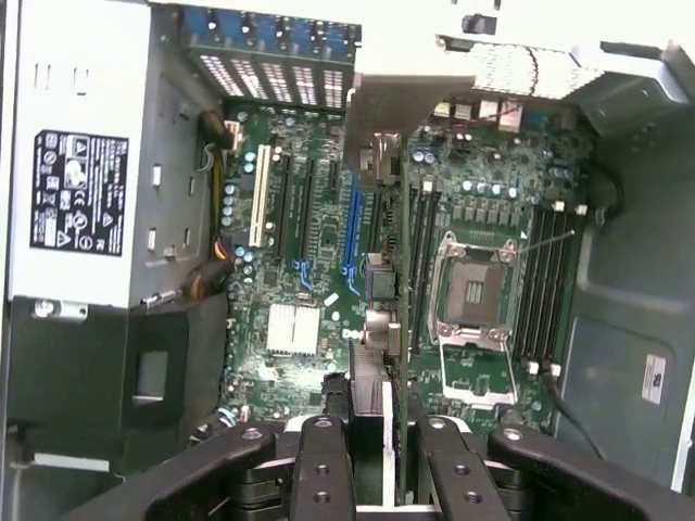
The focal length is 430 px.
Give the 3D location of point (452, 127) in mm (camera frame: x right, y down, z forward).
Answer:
(91, -119, 368)

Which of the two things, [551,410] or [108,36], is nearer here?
[108,36]

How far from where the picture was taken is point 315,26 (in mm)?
247

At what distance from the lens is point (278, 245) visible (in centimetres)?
36.9

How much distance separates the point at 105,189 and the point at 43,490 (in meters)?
0.192

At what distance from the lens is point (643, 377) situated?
0.964 feet

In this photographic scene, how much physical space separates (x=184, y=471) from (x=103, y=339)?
182 millimetres

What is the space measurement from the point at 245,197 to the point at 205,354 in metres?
0.141

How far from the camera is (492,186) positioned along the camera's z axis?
1.230ft

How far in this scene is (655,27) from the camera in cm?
24.0

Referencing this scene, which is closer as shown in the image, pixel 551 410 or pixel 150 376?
pixel 150 376

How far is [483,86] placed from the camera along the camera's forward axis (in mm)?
327

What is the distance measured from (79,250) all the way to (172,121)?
9.7 cm

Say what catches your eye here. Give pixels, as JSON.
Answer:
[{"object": "gpu", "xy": [375, 358]}]

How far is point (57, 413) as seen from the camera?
0.238 meters

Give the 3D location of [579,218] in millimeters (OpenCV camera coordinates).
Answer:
(208, -42, 379)

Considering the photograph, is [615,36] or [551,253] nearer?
[615,36]

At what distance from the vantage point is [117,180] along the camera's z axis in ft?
0.754
